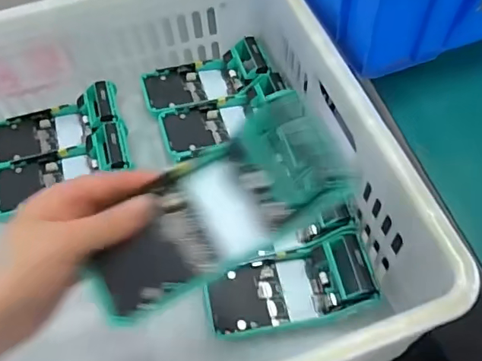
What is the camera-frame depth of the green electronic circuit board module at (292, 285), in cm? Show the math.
Edges: (210, 316), (370, 265)
Actual size across the view ~ 17.0 cm
Size in the image = sqrt((370 - 210)**2 + (316 - 265)**2) = 168 px
Focal length ~ 470 px
Distance from the camera = focal length * actual size / size in the image = 470 * 17.0 / 168 = 47.6 cm
